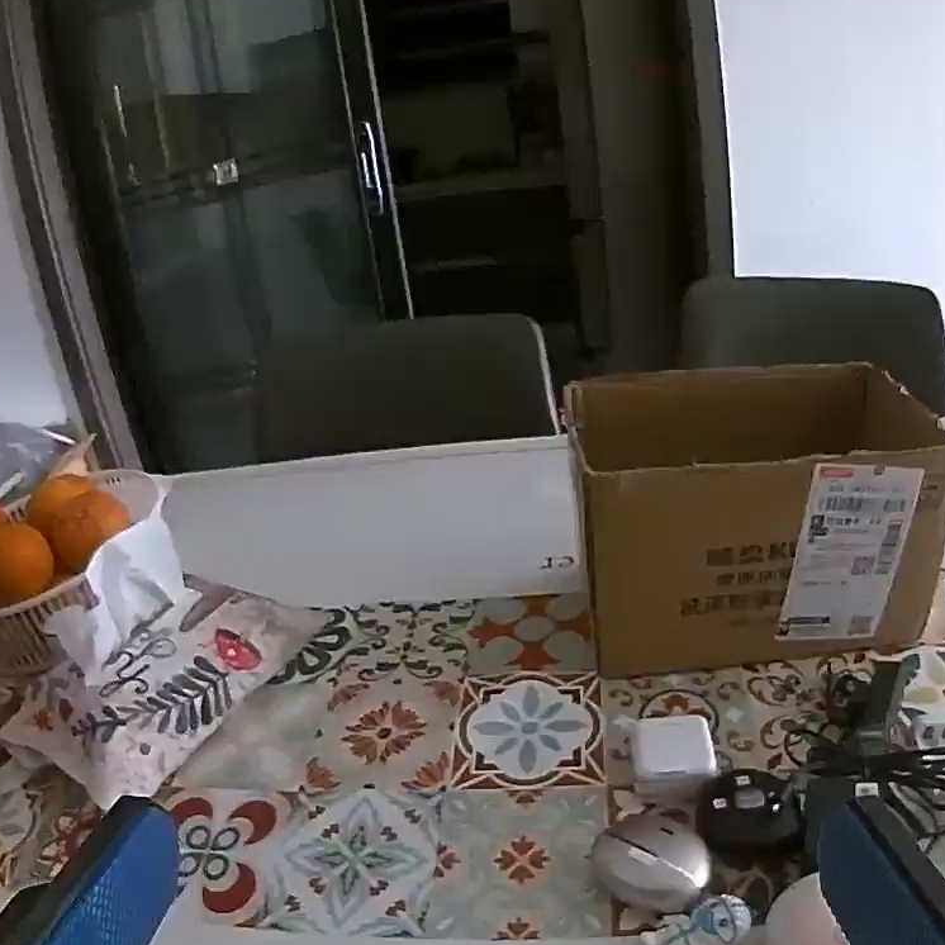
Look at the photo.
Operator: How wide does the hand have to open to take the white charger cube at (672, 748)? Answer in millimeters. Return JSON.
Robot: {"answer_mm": 46}
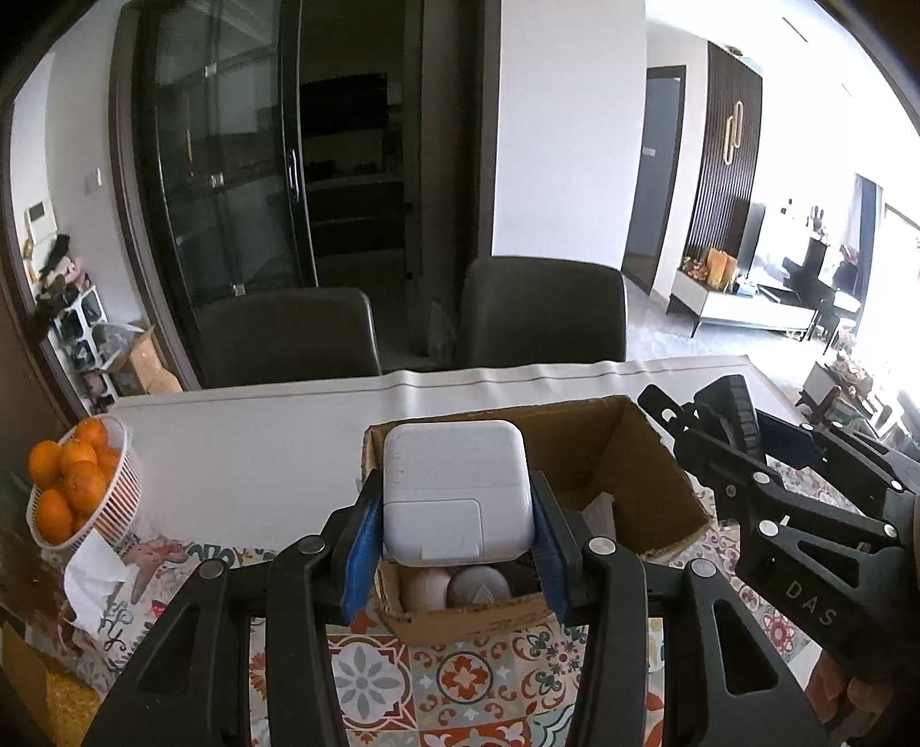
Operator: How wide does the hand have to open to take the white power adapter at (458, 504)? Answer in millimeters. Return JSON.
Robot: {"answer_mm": 42}
